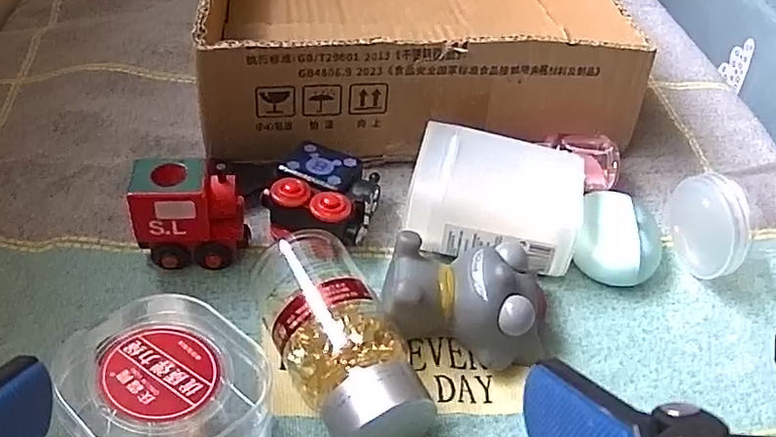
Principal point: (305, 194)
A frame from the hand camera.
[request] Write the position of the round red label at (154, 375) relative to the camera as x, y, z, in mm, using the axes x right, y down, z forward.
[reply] (-49, 66, 253)
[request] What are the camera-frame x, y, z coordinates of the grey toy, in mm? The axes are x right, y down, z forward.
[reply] (78, 44, 284)
